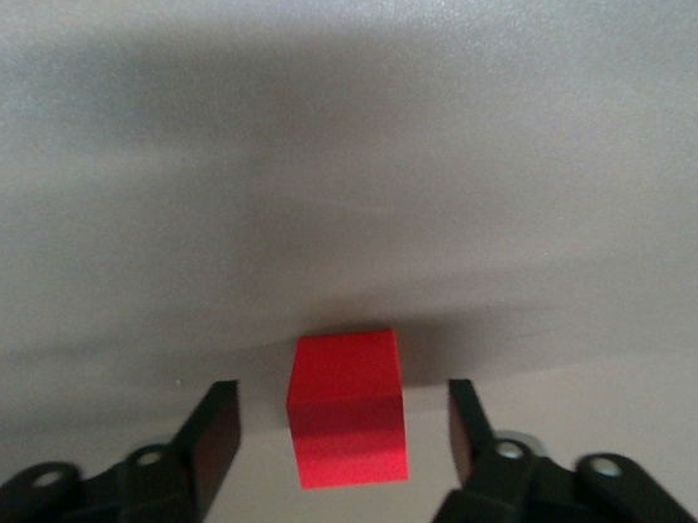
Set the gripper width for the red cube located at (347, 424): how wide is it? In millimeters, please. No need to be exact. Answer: I'd put it at 35 mm.
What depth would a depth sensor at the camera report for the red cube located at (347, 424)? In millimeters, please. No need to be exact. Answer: I'd say 148 mm.
